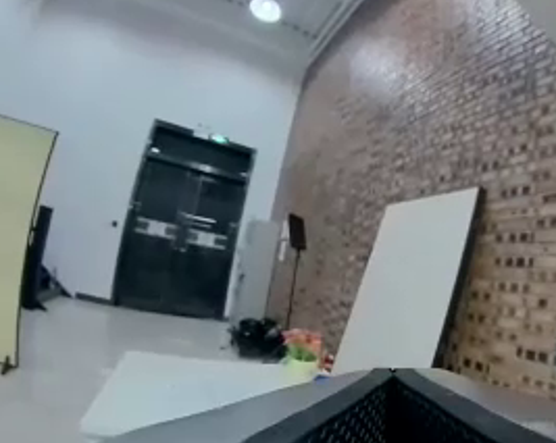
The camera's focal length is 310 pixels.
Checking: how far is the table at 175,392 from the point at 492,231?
155 cm.
